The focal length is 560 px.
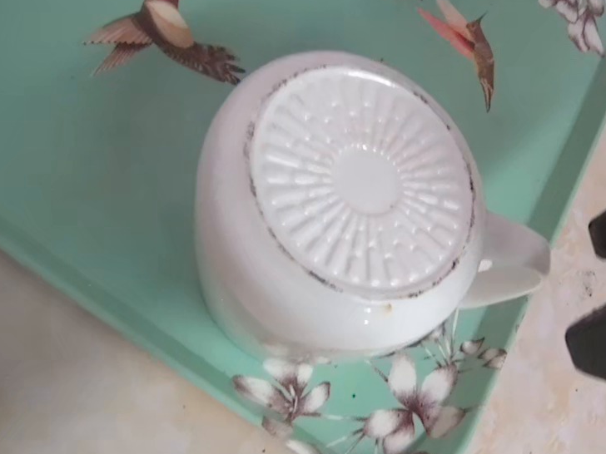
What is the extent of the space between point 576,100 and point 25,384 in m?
0.325

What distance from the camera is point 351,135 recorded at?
176 millimetres

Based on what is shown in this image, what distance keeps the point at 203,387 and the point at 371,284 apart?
0.084 m

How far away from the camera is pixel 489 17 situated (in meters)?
0.340

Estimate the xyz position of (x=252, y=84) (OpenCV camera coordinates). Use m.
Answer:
(-0.012, -0.038, 0.174)

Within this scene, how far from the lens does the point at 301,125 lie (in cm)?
17.2

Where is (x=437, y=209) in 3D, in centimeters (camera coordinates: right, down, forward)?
(4.4, -0.5, 17.3)

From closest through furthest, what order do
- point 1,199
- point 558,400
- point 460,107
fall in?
point 1,199 < point 558,400 < point 460,107

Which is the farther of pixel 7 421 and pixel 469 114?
pixel 469 114

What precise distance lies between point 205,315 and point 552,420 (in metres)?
0.175

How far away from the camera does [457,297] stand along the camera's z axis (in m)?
0.168

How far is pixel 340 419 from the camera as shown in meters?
0.231

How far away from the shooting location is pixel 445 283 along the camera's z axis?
6.44 inches

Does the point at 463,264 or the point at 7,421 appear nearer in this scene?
the point at 463,264

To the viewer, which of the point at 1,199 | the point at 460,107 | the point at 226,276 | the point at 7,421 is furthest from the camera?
the point at 460,107

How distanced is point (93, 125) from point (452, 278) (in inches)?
6.29

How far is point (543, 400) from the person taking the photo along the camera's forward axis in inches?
10.29

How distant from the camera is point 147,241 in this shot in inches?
9.39

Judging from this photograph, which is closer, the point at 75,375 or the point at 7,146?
the point at 75,375

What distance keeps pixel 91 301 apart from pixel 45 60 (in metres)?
0.098

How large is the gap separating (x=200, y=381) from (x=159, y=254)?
5.3 cm

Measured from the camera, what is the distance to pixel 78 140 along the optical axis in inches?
9.71

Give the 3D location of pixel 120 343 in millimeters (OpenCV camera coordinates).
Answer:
(-64, 42, 226)
